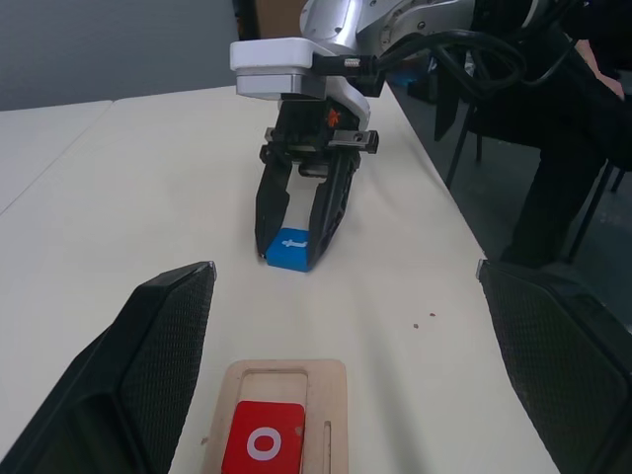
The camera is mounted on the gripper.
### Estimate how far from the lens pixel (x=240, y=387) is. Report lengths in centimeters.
Approx. 19.3 centimeters

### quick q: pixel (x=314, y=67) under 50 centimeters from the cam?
Yes

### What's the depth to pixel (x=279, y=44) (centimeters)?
Approx. 19.4 centimeters

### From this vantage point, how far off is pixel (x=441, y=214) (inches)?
Approx. 11.8 inches

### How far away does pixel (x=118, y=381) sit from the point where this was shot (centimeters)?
Approx. 5.8 centimeters

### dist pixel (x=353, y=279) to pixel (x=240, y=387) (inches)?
Approx. 3.9 inches

